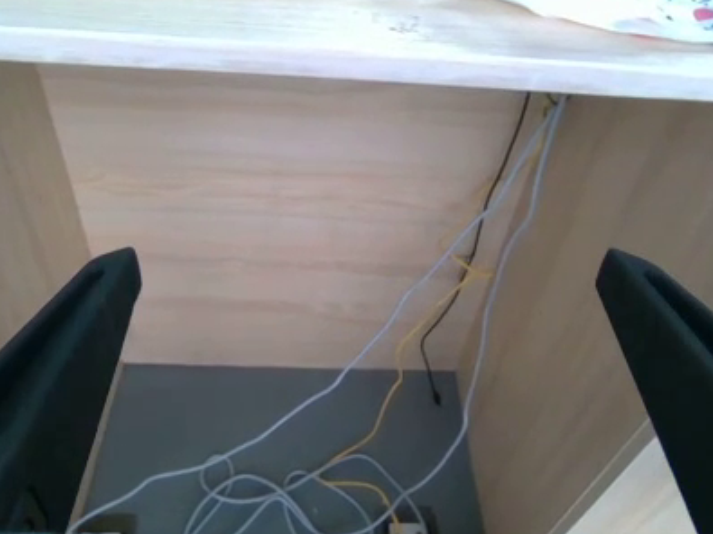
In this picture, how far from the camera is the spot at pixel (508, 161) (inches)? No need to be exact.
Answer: 38 in
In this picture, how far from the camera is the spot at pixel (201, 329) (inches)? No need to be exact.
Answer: 48 in
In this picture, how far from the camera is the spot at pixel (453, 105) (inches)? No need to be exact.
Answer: 36 in
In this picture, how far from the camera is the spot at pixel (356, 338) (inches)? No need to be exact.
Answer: 49 in
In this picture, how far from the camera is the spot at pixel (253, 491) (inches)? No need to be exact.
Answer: 44 in
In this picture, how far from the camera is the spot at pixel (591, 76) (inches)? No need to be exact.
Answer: 14 in
